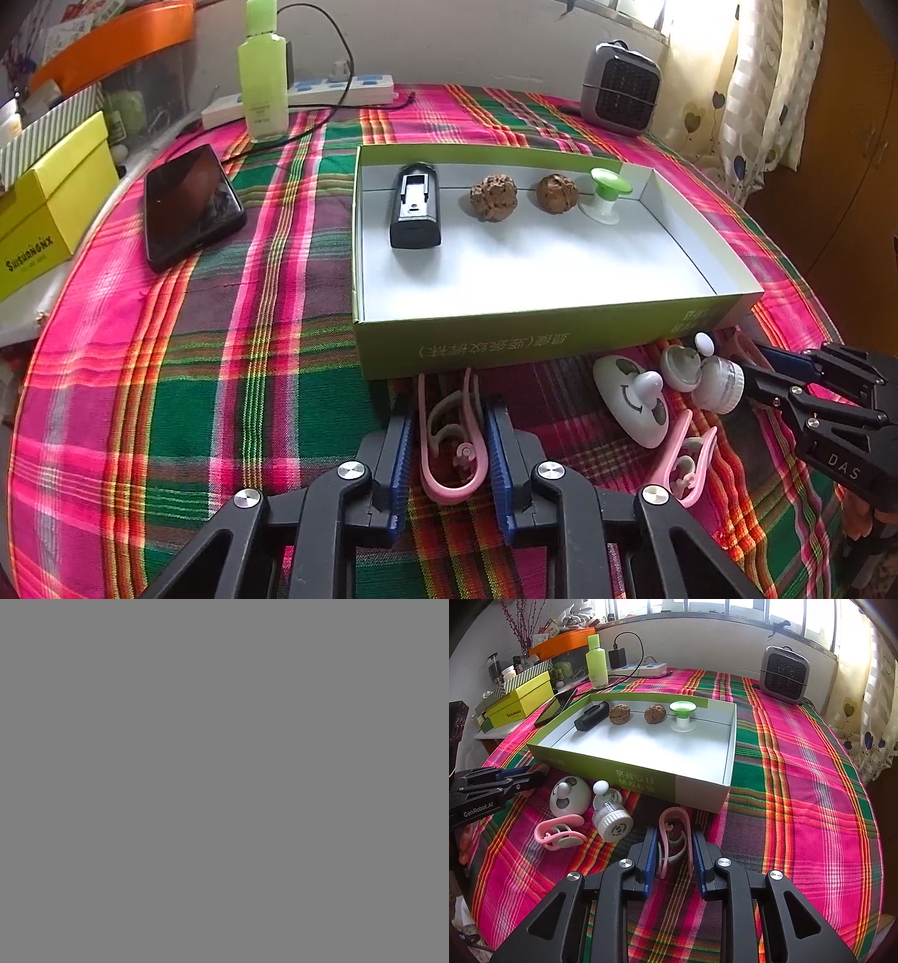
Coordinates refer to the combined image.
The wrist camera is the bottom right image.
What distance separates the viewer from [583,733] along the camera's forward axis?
22.1 centimetres

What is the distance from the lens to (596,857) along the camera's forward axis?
0.116 metres

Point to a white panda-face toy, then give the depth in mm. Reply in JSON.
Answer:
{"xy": [570, 799], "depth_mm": 131}

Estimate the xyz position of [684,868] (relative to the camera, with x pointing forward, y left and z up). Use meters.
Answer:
(0.112, -0.008, -0.057)

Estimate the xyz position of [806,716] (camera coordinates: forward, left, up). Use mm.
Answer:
(276, -301, 157)

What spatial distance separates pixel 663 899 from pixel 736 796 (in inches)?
4.15

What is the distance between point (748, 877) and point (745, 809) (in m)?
0.081

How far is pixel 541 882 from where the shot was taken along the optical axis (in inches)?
3.83

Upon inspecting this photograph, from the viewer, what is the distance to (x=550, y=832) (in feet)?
0.384

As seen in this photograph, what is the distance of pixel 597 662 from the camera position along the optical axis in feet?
1.033

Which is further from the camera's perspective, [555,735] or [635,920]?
[555,735]

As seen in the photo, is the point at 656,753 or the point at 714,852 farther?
the point at 656,753

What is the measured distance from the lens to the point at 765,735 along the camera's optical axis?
210mm

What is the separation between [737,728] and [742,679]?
318mm

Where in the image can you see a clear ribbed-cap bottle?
(612,820)

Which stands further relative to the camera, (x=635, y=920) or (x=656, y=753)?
(x=656, y=753)

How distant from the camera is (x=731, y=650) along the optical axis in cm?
42.7

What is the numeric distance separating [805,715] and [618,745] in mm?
391

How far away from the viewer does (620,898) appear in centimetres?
5.7
